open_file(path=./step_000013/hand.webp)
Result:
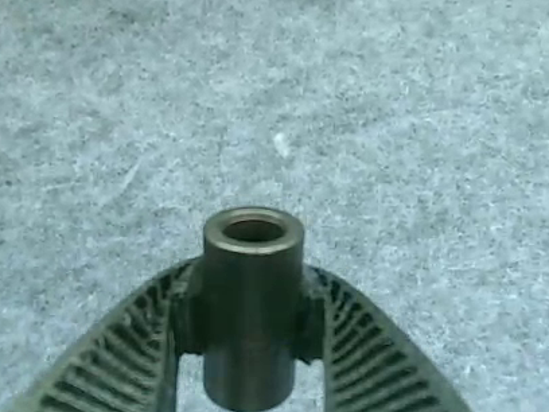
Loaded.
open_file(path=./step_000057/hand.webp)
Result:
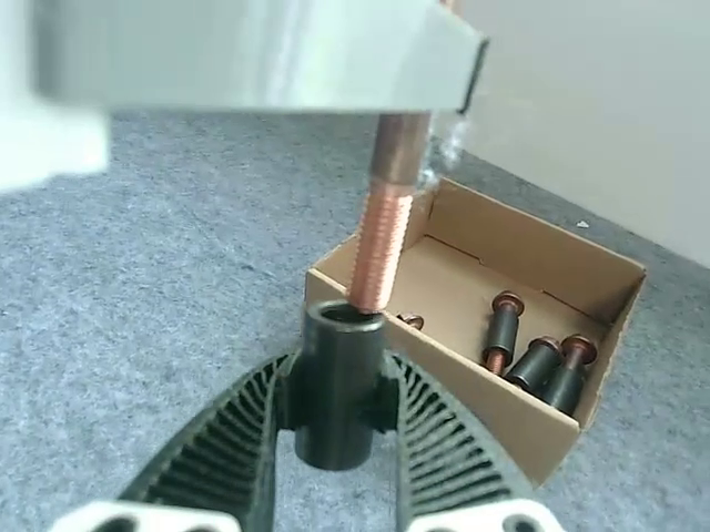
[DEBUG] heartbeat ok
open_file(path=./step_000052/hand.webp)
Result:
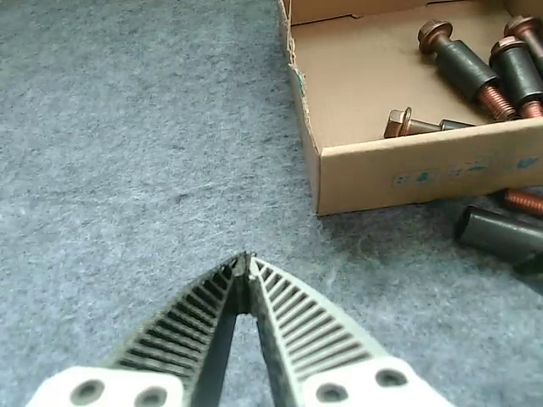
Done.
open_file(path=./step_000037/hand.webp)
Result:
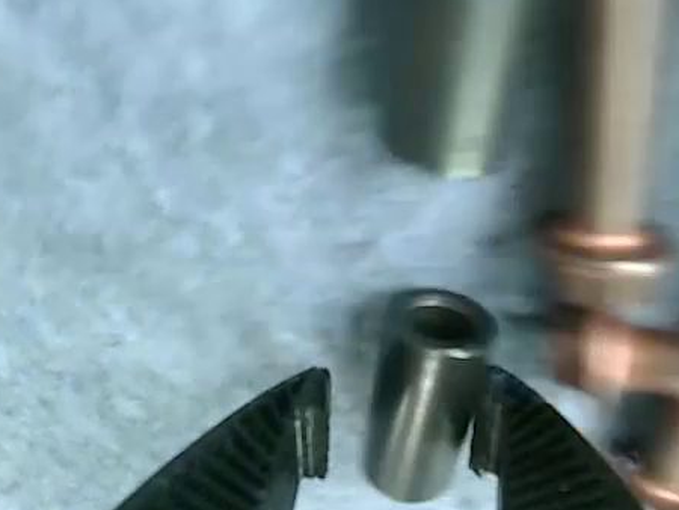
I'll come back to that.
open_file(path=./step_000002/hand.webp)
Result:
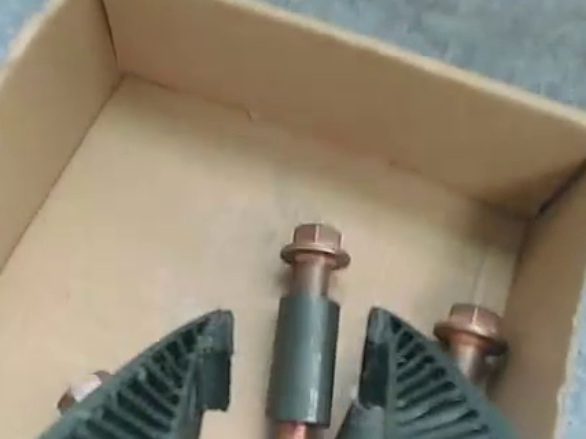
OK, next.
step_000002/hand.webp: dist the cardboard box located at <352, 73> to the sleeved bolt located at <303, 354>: 7.9 centimetres
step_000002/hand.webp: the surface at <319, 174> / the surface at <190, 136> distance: 4.6 centimetres
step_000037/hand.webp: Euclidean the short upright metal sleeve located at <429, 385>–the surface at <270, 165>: 4.3 centimetres
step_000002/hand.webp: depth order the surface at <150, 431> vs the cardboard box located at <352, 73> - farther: the cardboard box located at <352, 73>
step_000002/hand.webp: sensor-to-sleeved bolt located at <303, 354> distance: 16.7 centimetres
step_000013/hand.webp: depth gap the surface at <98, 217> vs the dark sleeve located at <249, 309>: 10.1 centimetres
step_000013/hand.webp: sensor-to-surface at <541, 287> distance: 19.7 centimetres
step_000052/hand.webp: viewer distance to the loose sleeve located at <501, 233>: 16.3 centimetres
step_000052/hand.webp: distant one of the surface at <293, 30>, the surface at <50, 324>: the surface at <293, 30>
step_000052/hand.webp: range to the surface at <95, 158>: 22.6 centimetres
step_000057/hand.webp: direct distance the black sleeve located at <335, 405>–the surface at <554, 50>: 43.6 centimetres
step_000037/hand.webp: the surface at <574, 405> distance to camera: 12.3 centimetres
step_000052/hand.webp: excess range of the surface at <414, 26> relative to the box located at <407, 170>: 9.0 centimetres
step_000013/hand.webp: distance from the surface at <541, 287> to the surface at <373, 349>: 12.0 centimetres
